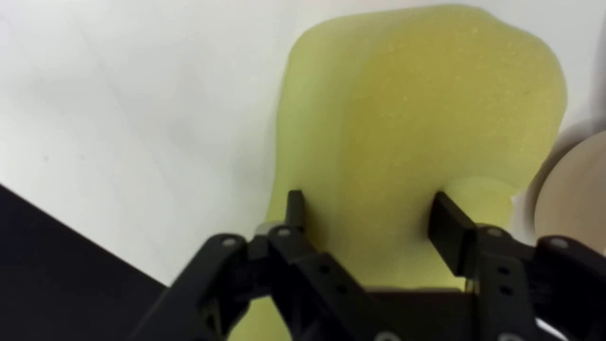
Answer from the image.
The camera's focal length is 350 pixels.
(1) Does the camera see the point at (130, 273) at a greater distance than the point at (76, 101)?
a. No
b. Yes
Solution: b.
(2) Does the camera see the point at (62, 206) at a greater distance than the yellow sponge at (416, 119)?
a. No
b. Yes
Solution: b.
(3) Does the camera see the point at (101, 14) at a greater distance than the point at (207, 109)?
a. Yes
b. No
Solution: b.
(4) For this image, determine the depth of the point at (138, 110).
a. 94mm
b. 158mm
Solution: b.
(5) Is the separation between the point at (127, 143) and the camera under 80mm?
a. Yes
b. No
Solution: b.
